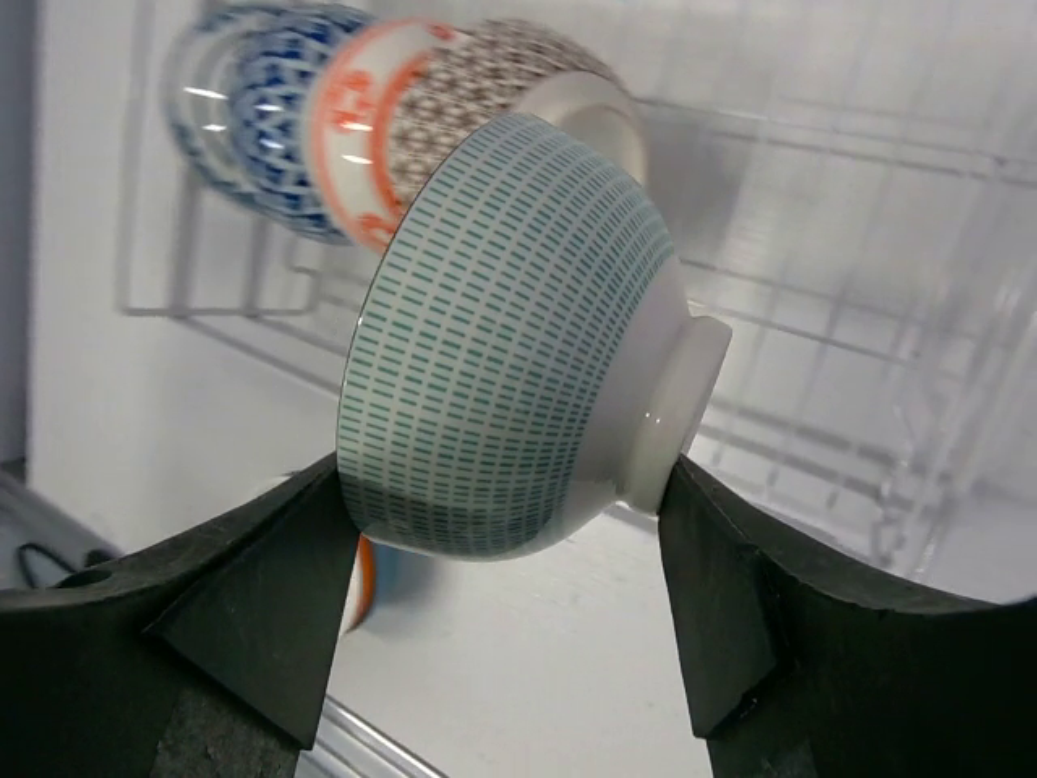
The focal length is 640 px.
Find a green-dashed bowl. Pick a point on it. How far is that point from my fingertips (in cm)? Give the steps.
Where the fingertips would meet: pixel (508, 464), depth: about 14.9 cm
Green-dashed bowl: pixel (485, 341), depth: about 11.3 cm
Forward = object depth - fingertip depth = 11.3 - 14.9 = -3.6 cm
Right of the fingertips: about -0.3 cm
Down from the fingertips: about -2.6 cm
Distance = sqrt(forward^2 + right^2 + down^2) = sqrt((-3.6)^2 + (-0.3)^2 + (-2.6)^2) = 4.5 cm
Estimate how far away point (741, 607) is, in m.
0.088
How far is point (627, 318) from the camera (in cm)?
12.2
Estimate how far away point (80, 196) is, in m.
0.597
